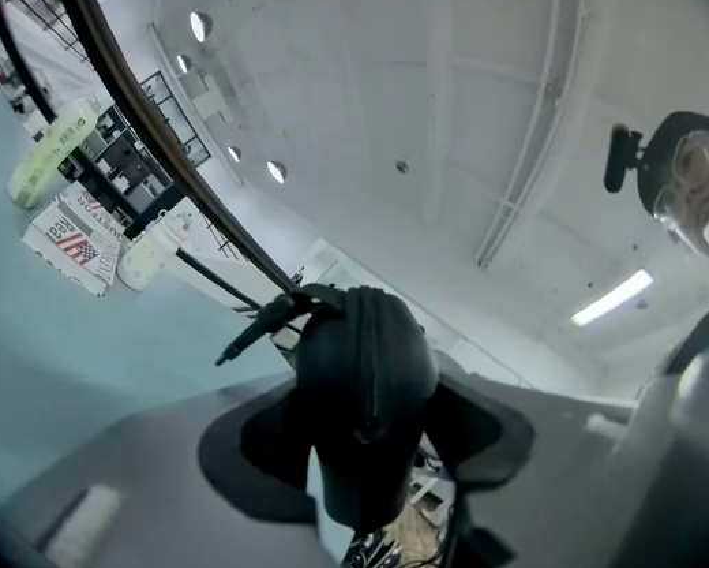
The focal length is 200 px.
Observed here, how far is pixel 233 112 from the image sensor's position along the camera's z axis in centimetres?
421.9

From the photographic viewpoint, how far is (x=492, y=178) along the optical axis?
2.194 m

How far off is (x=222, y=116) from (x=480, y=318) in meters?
7.838

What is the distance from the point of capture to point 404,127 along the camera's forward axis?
8.279 ft

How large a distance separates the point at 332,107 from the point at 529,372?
18.573 ft

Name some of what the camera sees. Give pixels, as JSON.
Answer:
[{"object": "white ceiling", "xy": [471, 83]}]

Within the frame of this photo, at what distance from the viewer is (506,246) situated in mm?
2553

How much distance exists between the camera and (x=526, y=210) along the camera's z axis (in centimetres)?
192.9

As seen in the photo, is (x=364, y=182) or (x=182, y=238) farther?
(x=364, y=182)

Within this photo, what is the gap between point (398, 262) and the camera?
3761 mm

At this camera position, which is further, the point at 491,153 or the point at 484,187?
the point at 484,187

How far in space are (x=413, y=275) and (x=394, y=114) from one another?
268.2 cm

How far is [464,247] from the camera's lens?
11.505 feet

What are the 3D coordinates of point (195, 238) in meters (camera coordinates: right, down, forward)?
(-4.662, -1.254, 5.127)

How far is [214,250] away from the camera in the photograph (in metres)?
4.992

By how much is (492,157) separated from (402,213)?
7.400 feet

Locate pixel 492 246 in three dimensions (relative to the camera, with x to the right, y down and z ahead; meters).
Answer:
(2.142, -0.558, 2.754)
